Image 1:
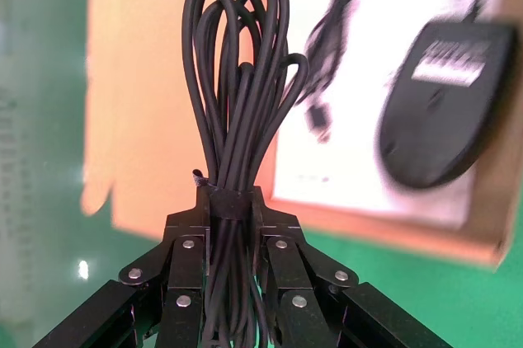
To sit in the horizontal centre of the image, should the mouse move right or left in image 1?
left
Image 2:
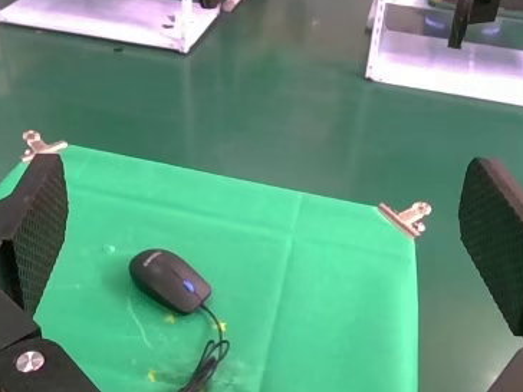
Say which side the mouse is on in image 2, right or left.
left
